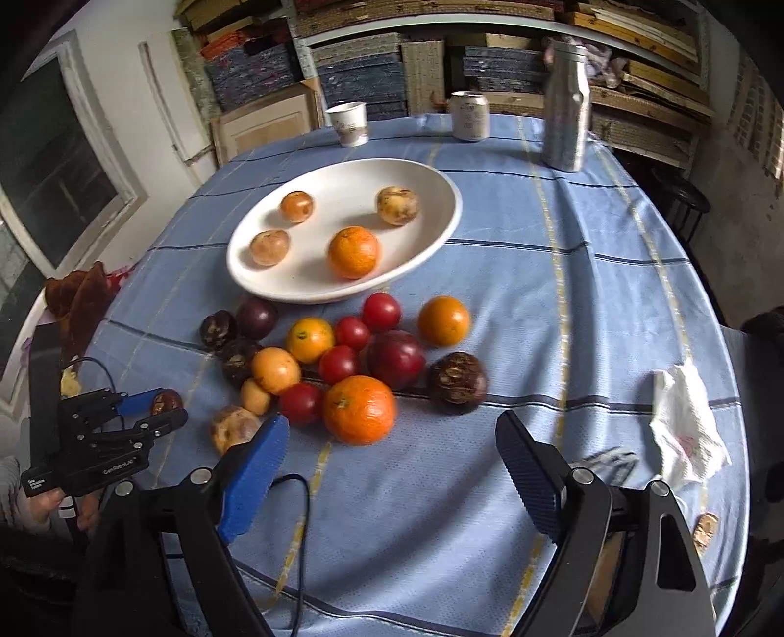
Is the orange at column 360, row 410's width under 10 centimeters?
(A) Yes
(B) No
A
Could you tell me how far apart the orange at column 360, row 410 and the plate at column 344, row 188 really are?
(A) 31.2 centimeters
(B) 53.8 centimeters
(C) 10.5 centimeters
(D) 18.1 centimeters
A
